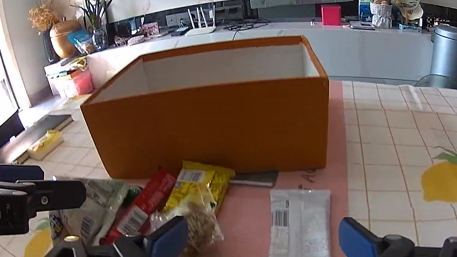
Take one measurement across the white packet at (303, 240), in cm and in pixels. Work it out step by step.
True size ≈ 5.3 cm
Opposite edges: (270, 240), (329, 240)
Size in the image = 329 - 270 = 59 px
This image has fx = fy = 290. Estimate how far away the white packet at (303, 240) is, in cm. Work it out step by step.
Depth = focal length * true size / size in the image = 290 * 5.3 / 59 = 26.1 cm
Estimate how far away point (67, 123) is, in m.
0.52
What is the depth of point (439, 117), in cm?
40.9
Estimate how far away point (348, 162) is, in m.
0.34
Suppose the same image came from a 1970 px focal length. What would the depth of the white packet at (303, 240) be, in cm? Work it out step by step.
Depth = focal length * true size / size in the image = 1970 * 5.3 / 59 = 177.0 cm
